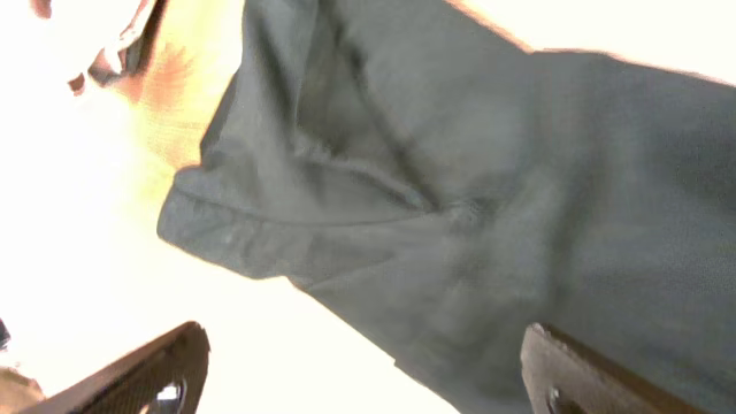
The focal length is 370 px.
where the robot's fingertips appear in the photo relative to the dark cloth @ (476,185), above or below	Below
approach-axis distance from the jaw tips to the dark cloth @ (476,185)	13 cm
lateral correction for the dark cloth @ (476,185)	Right
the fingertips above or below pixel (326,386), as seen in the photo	Above
